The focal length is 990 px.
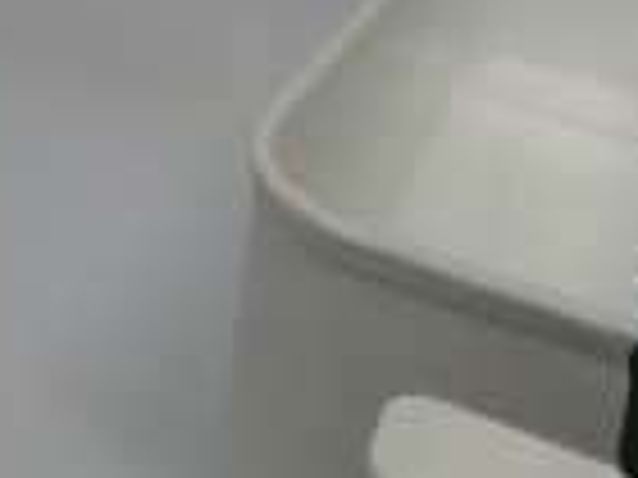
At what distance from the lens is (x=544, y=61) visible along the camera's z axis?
0.377m

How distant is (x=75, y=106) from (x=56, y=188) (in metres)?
0.050

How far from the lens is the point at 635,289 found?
293mm

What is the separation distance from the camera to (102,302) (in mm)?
245

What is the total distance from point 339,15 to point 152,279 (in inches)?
7.72

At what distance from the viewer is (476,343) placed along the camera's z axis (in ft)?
0.405

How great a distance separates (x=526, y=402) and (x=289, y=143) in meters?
0.050

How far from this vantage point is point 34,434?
20.6 centimetres

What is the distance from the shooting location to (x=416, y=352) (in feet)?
0.416

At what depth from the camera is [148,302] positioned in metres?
0.248

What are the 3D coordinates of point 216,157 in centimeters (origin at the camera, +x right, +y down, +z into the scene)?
(-3.3, -2.6, 31.0)

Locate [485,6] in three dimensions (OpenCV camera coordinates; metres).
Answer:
(0.056, -0.082, 0.368)

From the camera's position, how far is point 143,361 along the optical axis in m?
0.231

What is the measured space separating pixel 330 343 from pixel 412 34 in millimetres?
129

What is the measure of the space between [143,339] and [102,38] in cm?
16.4

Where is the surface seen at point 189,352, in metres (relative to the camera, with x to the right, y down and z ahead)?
(-0.032, 0.027, 0.237)

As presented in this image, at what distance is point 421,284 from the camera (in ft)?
0.397
